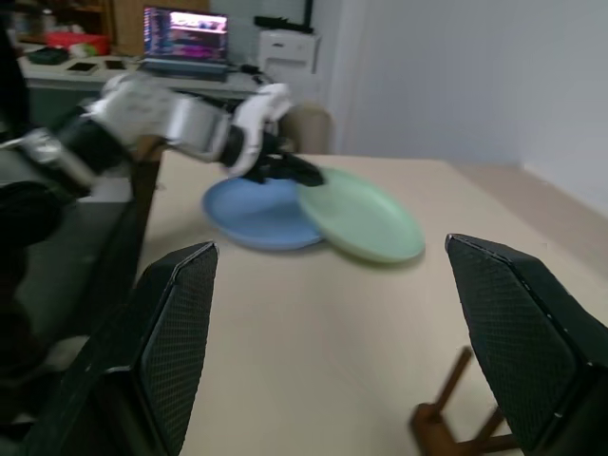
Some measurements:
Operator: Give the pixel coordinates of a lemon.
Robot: I can't answer that: there isn't a lemon in the photo.
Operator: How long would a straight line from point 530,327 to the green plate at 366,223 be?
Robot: That's roughly 47.2 cm.
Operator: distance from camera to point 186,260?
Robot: Somewhere near 8.0 cm.
